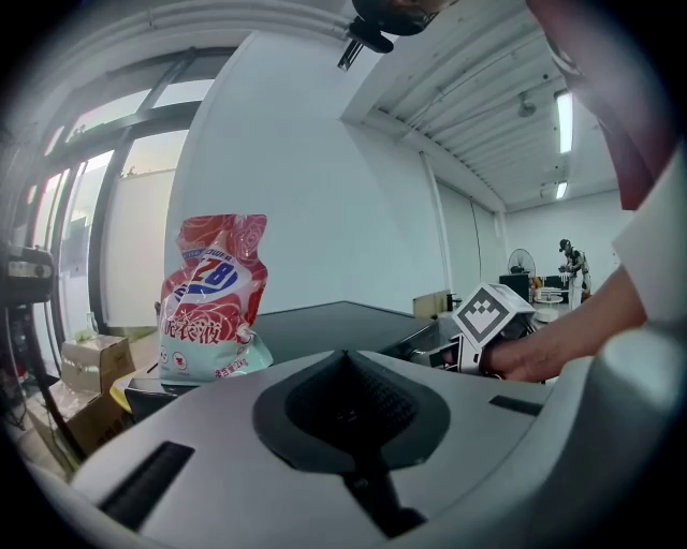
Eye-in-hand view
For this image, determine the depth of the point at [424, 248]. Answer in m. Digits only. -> 1.55
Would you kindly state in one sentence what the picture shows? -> The picture shows a wide-angle view of a white-walled room in which a printed pouch stands near a dark surface and a person's arm extends beside a device with a black and white marker.
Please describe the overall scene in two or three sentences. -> The photograph shows a fisheye view of an indoor room with white walls, tall windows on the left and fluorescent lights on the ceiling. A red and pale green pouch with Chinese lettering stands on the left, while a person's arm reaches in from the right beside a device bearing a black and white marker. Cardboard boxes lie near the windows, and another person is visible in the background.
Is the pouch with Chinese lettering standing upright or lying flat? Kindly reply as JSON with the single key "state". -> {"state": "upright"}
